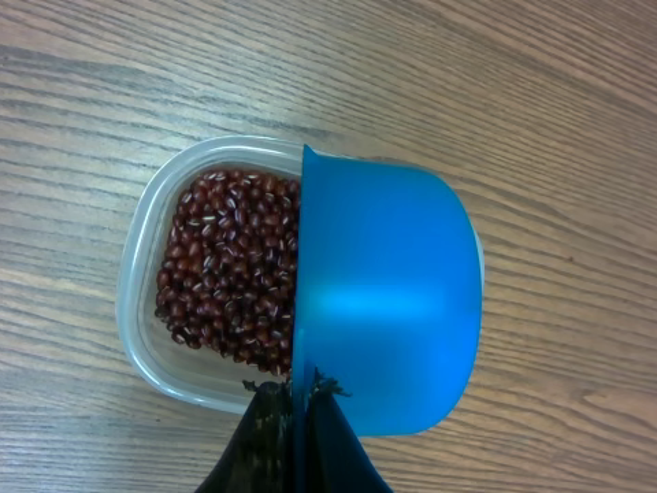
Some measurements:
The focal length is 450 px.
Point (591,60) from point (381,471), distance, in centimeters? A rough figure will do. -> They're about 31 centimeters apart.
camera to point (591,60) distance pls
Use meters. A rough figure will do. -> 0.30 meters, roughly.
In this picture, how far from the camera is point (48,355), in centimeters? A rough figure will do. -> Around 23 centimeters.
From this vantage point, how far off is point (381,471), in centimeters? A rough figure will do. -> 30 centimeters or so.
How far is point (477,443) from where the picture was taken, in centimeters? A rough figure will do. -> Maybe 32 centimeters.
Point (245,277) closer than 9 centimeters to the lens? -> No.
